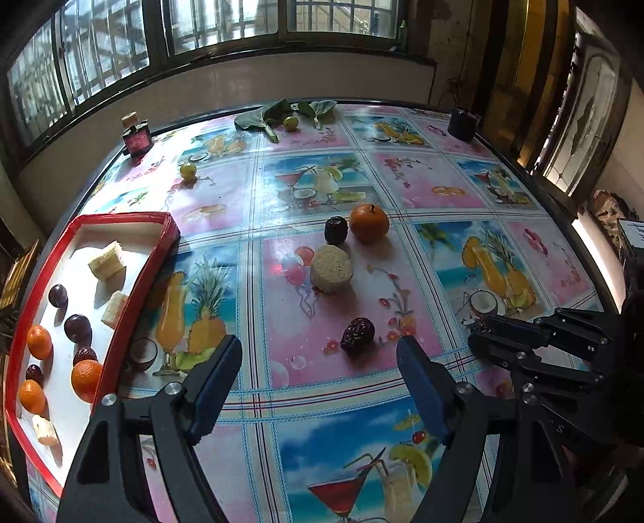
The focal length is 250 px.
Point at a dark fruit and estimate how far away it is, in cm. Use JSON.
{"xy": [335, 230], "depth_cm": 19.2}
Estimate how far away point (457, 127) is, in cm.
36.0
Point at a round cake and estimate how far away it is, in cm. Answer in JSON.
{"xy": [331, 268], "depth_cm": 16.8}
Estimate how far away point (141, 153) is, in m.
0.346
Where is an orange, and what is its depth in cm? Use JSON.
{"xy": [369, 222], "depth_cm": 19.4}
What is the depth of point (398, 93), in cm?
98.7
